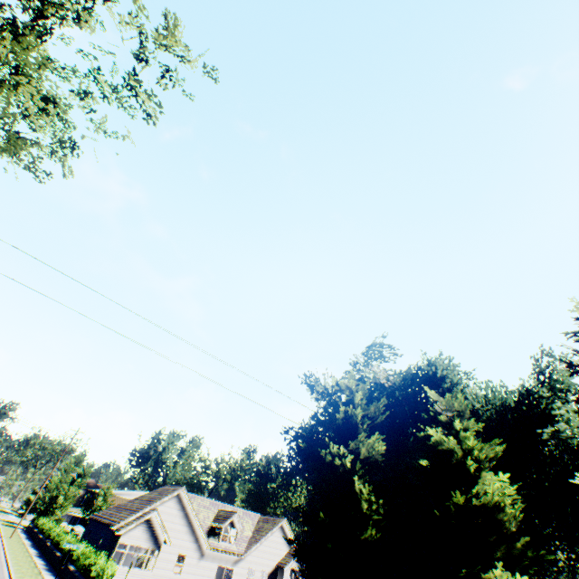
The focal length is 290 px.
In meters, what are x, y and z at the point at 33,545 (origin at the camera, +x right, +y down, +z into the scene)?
(-27.82, 27.82, 31.41)

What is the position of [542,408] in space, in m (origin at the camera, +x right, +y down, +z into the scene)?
(10.16, 4.78, 11.63)

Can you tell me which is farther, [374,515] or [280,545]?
[280,545]

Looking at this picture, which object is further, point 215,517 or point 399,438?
point 215,517

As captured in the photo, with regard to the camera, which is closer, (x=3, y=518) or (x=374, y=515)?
(x=374, y=515)

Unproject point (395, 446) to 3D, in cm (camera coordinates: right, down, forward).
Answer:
(497, 734, 1353)

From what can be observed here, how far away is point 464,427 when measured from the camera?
8.75 m

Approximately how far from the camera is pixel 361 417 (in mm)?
11570

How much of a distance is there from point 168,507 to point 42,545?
47.7ft

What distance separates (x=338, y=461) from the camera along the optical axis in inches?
388

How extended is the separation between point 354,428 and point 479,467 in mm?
4284

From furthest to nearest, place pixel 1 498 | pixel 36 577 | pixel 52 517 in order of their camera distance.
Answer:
pixel 1 498 > pixel 52 517 > pixel 36 577

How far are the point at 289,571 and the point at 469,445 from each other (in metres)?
40.1

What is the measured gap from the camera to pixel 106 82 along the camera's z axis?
35.1 feet

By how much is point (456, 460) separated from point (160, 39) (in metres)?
16.7

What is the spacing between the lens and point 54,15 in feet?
34.1

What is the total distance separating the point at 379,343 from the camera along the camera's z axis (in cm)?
1627

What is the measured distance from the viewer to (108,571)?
62.8 ft

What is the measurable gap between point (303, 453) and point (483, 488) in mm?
8748

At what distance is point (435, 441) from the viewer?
8.12m

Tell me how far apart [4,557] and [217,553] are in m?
18.7

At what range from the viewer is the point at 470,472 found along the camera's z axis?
299 inches

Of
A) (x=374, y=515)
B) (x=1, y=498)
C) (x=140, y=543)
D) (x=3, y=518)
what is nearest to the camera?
(x=374, y=515)
